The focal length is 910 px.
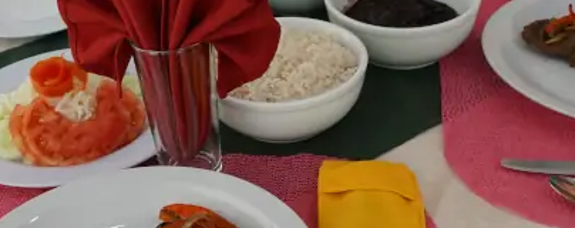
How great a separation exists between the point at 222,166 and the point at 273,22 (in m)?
0.15

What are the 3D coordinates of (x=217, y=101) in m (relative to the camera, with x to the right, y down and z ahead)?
(-0.06, -0.01, 0.74)

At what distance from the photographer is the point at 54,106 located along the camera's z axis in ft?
2.54

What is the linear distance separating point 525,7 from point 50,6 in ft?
1.73

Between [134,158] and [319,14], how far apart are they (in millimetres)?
337

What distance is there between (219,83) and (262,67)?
0.04 m

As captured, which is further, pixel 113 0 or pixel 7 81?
pixel 7 81

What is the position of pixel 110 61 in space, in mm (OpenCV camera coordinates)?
(-139, -41, 711)

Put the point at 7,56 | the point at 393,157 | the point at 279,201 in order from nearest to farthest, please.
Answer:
the point at 279,201 < the point at 393,157 < the point at 7,56

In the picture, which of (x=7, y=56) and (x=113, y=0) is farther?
(x=7, y=56)

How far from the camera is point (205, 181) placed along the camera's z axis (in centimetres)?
70

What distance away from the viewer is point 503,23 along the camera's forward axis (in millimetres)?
946

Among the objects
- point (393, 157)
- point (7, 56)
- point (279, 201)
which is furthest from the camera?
point (7, 56)

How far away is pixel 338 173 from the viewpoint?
29.0 inches

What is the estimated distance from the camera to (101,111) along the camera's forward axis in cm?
78

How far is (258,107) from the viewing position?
0.75 m

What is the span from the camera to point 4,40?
998 mm

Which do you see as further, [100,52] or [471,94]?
[471,94]

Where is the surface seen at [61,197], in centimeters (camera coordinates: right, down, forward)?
(-17, 6, 70)

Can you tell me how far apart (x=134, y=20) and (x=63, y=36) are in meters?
0.36

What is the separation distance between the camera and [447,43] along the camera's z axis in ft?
2.87

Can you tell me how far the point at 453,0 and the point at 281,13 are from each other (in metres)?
0.19

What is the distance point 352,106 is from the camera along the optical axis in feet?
2.70
